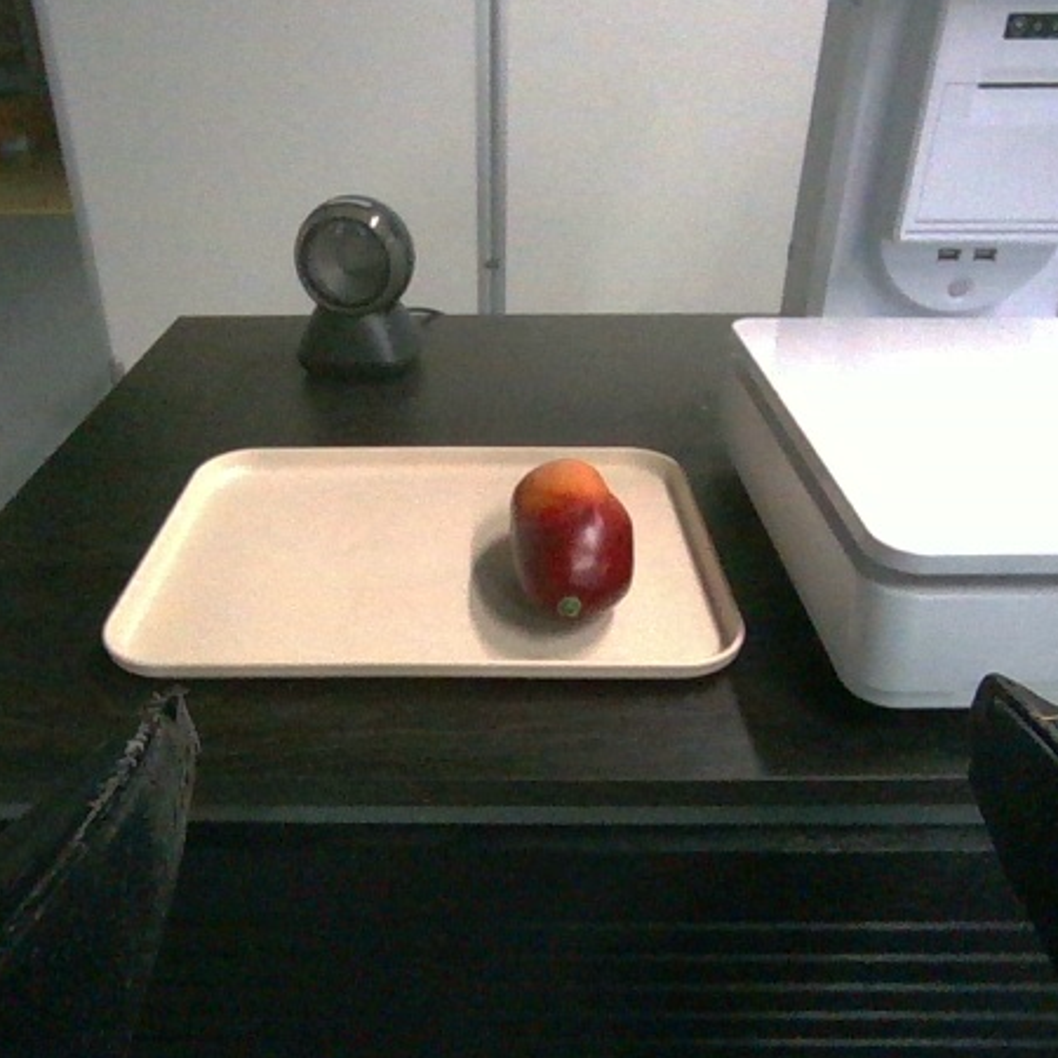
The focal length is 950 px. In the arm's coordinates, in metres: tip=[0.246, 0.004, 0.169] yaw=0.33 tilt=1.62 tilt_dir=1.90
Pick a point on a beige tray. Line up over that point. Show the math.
Beige tray: at (297, 560)
Spot straight below the gripper: below the image
Error right in the image ≈ -0.109 m
Error up in the image ≈ 0.369 m
Image right, in the arm's axes = (cos(yaw), sin(yaw)) = (cos(0.33), sin(0.33)) = (0.946, 0.324)
Image up, in the arm's axes = (-sin(yaw), cos(yaw)) = (-0.324, 0.946)
Move = error right · image right + error up · image up = -0.109 · (0.946, 0.324) + 0.369 · (-0.324, 0.946) = (-0.223, 0.314) m
Target = tip + move = (0.246, 0.004) + (-0.223, 0.314) = (0.023, 0.318) m
Distance to move = √((-0.223)² + 0.314²) = 0.385 m
Lined up already (within 0.02 m)? 0.385 ≥ 0.02, so no
